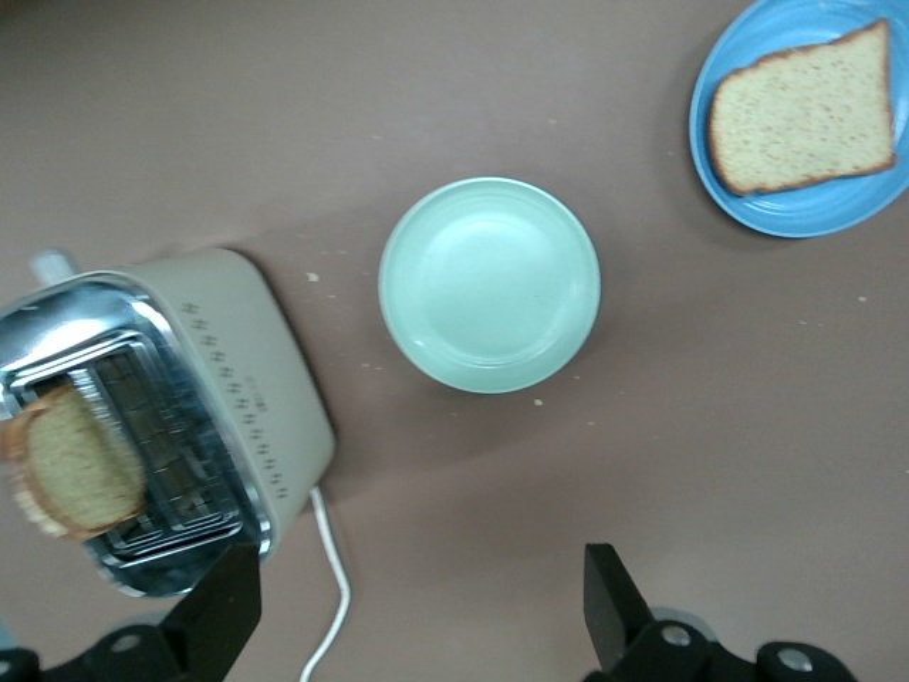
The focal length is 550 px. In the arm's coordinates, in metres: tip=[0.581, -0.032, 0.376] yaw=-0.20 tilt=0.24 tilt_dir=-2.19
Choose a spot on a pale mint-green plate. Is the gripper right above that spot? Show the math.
Pale mint-green plate: pixel (490, 270)
Where the gripper would land: (486, 294)
Gap right in the image: about 0.005 m
Gap up in the image: about 0.022 m
Image right, in the arm's axes = (cos(yaw), sin(yaw)) = (cos(-0.20), sin(-0.20)) = (0.980, -0.199)
Image up, in the arm's axes = (-sin(yaw), cos(yaw)) = (0.199, 0.980)
Move = gap right * image right + gap up * image up = 0.005 * (0.980, -0.199) + 0.022 * (0.199, 0.980) = (0.009, 0.021) m
Target = tip + move = (0.581, -0.032) + (0.009, 0.021) = (0.590, -0.011) m
Distance to move = sqrt(0.009^2 + 0.021^2) = 0.023 m
Lined up (within 0.02 m)? 0.023 >= 0.02, so no
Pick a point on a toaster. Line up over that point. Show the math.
Toaster: pixel (178, 348)
Where the gripper would land: (486, 294)
Gap right in the image: about -0.201 m
Gap up in the image: about -0.001 m
Image right, in the arm's axes = (cos(yaw), sin(yaw)) = (cos(-0.20), sin(-0.20)) = (0.980, -0.199)
Image up, in the arm's axes = (-sin(yaw), cos(yaw)) = (0.199, 0.980)
Move = gap right * image right + gap up * image up = -0.201 * (0.980, -0.199) + (-0.001) * (0.199, 0.980) = (-0.197, 0.039) m
Target = tip + move = (0.581, -0.032) + (-0.197, 0.039) = (0.384, 0.007) m
Distance to move = sqrt((-0.197)^2 + 0.039^2) = 0.201 m
Lined up to begin with (within 0.02 m)? 0.201 >= 0.02, so no
